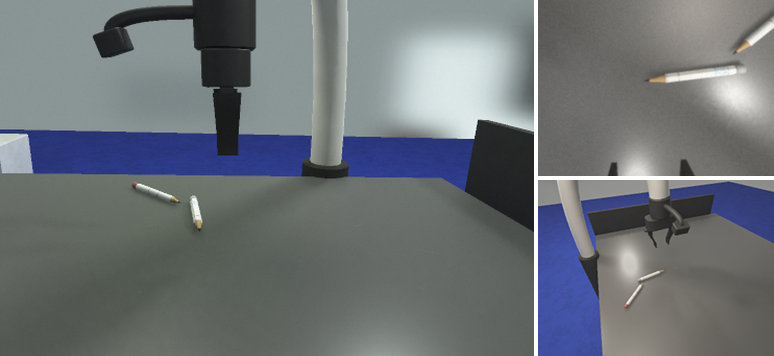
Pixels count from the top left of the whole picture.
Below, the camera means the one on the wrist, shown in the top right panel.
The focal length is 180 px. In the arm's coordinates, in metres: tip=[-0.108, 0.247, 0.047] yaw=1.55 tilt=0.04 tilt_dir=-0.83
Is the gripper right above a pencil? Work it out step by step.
Pencil: pixel (700, 73)
Going straight down, the gripper lands at: (644, 103)
Gap right in the picture ≈ 0.065 m
Gap up in the picture ≈ 0.042 m
Picture right, in the arm's axes = (cos(yaw), sin(yaw)) = (cos(1.55), sin(1.55)) = (0.021, 1.000)
Picture up, in the arm's axes = (-sin(yaw), cos(yaw)) = (-1.000, 0.021)
Move = gap right * picture right + gap up * picture up = 0.065 * (0.021, 1.000) + 0.042 * (-1.000, 0.021) = (-0.041, 0.066) m
New position = tip + move = (-0.108, 0.247) + (-0.041, 0.066) = (-0.149, 0.313) m
Length of the move = sqrt((-0.041)^2 + 0.066^2) = 0.078 m
Lined up (within 0.02 m)? 0.078 >= 0.02, so no
